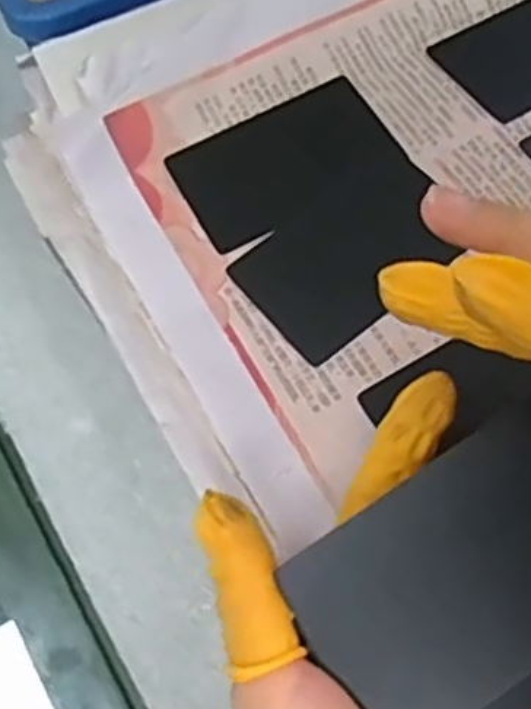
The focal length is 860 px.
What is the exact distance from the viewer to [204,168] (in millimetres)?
345

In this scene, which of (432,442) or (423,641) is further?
(423,641)

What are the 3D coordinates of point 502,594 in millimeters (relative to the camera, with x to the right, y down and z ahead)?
(81, 81, 296)

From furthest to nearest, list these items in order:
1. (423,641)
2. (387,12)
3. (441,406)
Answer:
(387,12) > (423,641) > (441,406)

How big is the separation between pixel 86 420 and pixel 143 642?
87 mm

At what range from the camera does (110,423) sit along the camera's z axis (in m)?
0.343

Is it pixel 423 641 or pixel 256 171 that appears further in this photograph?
pixel 256 171

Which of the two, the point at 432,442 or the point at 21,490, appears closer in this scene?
the point at 432,442

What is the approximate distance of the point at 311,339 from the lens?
12.15 inches

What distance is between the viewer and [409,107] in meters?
0.346

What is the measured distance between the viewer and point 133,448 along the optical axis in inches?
13.30

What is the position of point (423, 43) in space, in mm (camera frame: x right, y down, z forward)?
(68, -134, 360)

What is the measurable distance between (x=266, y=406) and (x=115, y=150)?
12.2cm

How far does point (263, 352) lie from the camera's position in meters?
0.307

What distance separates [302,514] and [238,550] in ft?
0.194

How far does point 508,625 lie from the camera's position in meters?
0.292

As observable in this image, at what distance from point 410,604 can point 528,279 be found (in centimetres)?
15.5

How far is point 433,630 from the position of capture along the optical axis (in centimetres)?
29.4

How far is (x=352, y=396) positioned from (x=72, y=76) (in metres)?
0.169

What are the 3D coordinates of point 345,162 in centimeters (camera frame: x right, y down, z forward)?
(3.2, -7.8, 34.3)

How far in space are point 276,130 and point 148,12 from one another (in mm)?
70

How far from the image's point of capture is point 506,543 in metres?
0.298

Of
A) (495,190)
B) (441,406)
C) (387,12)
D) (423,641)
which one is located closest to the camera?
(441,406)
